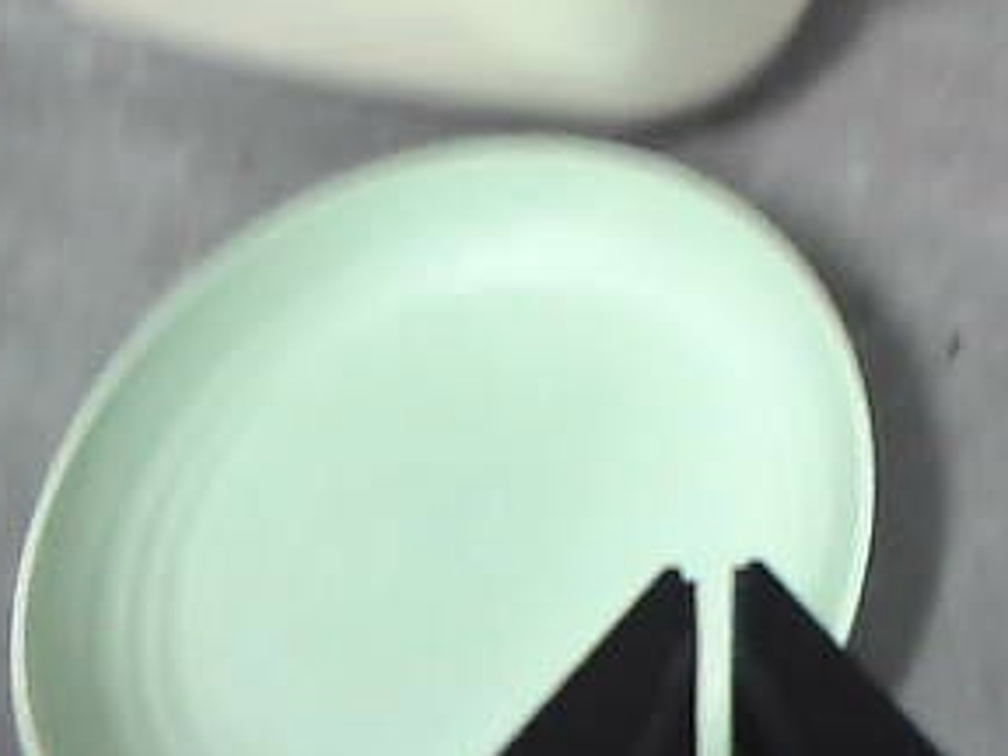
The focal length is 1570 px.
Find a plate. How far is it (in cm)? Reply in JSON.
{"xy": [495, 379], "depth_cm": 39.1}
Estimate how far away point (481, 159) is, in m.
0.40
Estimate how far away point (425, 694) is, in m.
0.35
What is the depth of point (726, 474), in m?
0.36
